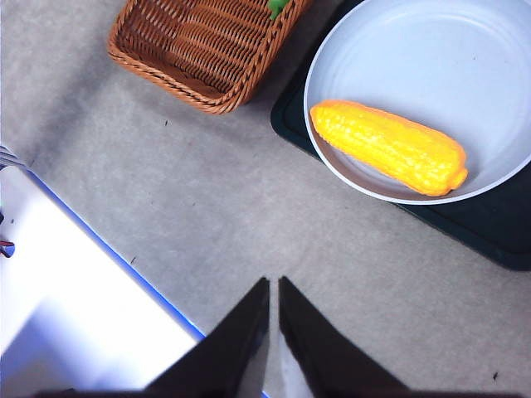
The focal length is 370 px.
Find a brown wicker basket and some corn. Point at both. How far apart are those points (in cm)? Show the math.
Brown wicker basket: pixel (208, 42), depth: about 42.3 cm
Corn: pixel (388, 148), depth: about 29.2 cm
Difference across the image: about 21.2 cm
Depth difference = 42.3 - 29.2 = 13.1 cm
Distance = sqrt(difference across the image^2 + depth difference^2) = sqrt(21.2^2 + 13.1^2) = 24.9 cm
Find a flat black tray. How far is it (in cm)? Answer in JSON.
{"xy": [490, 224], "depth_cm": 29.1}
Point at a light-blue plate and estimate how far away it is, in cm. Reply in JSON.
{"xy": [416, 49], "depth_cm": 34.1}
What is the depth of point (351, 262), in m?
0.326
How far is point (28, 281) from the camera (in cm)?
45.4
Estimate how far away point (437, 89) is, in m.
0.326
